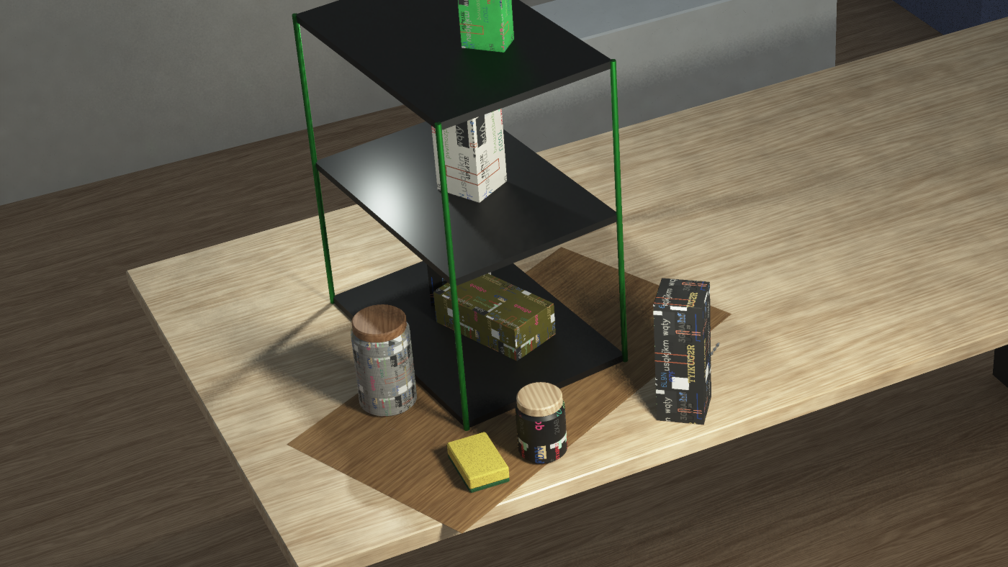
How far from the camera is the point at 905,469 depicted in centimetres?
420.9

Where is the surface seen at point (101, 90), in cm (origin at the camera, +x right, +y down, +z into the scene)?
(-99.6, -47.8, 523.9)

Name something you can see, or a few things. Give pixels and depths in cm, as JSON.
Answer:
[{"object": "sponge", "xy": [478, 462], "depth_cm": 290.9}, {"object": "jar", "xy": [383, 360], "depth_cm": 298.9}]

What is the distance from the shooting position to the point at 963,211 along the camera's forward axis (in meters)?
3.406

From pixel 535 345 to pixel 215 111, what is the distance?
7.990 ft

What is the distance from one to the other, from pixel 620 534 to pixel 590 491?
145 mm

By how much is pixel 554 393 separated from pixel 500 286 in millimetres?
327

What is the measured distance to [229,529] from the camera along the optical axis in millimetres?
4189

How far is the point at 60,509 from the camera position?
14.035 ft

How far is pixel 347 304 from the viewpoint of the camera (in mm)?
3279

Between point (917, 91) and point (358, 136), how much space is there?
6.727ft

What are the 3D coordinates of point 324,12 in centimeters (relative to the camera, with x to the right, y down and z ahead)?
(-25.7, -38.7, 302.8)

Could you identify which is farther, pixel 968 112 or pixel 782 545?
pixel 782 545

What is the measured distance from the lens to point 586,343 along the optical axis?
124.02 inches

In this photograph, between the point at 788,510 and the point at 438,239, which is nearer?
the point at 438,239

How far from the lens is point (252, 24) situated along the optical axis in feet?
17.408

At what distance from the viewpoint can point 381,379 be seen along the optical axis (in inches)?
118.38

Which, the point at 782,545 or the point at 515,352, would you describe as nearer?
the point at 515,352
